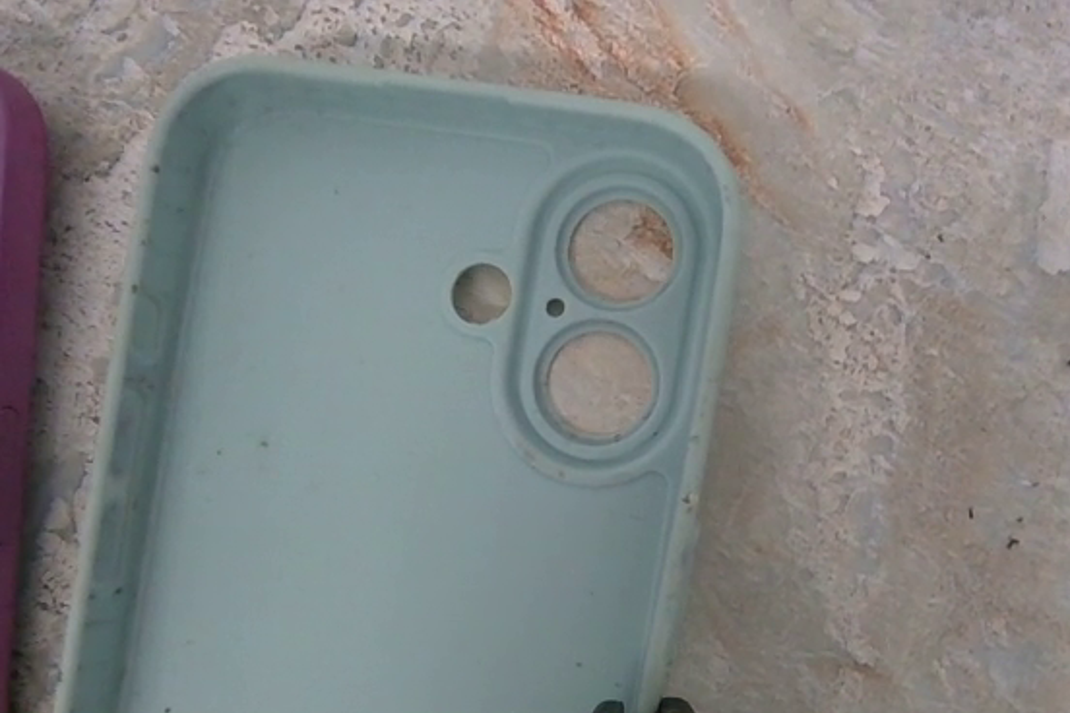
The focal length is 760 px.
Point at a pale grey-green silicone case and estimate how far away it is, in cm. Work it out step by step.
Location: (369, 589)
Opposite edges: (96, 478), (685, 575)
Size in the image = √((685 − 96)² + (575 − 478)²) = 597 px
Actual size ≈ 7.9 cm
Depth = focal length × actual size ÷ size in the image = 760 × 7.9 ÷ 597 = 10.1 cm
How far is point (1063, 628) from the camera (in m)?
0.10
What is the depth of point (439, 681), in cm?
10.0
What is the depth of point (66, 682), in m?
0.10
